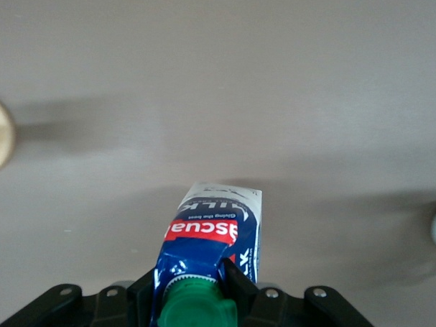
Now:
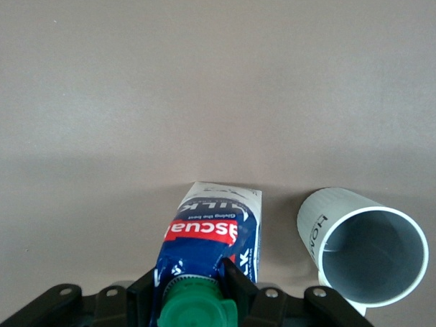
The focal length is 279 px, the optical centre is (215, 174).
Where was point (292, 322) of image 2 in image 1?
on the gripper
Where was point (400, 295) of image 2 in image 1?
out of view
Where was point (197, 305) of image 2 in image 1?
moved
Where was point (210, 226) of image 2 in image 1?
moved
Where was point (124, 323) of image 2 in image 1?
on the gripper
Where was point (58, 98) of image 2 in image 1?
[225, 148]
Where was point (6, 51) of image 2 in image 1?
[181, 113]
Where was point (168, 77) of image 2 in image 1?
[316, 126]
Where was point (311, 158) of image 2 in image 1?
[428, 178]
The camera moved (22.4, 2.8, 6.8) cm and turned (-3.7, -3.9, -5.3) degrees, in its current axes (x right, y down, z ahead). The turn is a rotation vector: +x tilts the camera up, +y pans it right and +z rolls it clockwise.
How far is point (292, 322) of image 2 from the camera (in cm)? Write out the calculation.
Match in image 1: it moves with the camera, so can't triangulate
Depth ≈ 9.9 cm
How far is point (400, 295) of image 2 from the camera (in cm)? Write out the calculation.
Match in image 1: out of view, so can't triangulate
Depth ≈ 21.8 cm
